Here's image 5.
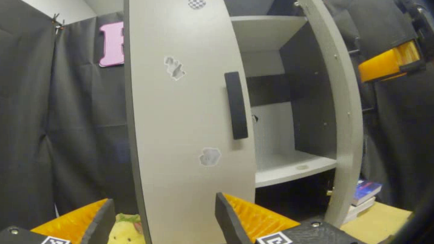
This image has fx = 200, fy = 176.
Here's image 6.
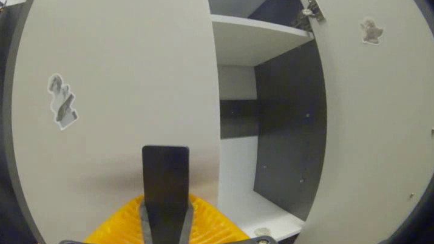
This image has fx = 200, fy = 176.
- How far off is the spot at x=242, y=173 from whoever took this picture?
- 631 mm.
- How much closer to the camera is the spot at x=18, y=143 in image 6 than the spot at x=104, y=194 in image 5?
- 888 mm.
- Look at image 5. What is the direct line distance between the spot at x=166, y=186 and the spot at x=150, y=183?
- 44 mm.
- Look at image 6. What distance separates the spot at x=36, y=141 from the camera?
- 160 mm.
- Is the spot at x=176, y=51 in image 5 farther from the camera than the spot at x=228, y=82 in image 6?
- No.
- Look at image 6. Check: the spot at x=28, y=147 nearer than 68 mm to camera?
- No.
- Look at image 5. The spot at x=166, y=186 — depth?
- 472 mm.
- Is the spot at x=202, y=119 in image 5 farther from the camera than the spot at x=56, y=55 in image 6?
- Yes.
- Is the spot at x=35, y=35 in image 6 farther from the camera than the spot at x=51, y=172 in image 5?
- No.
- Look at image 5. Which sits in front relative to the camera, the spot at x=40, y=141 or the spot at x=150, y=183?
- The spot at x=150, y=183.
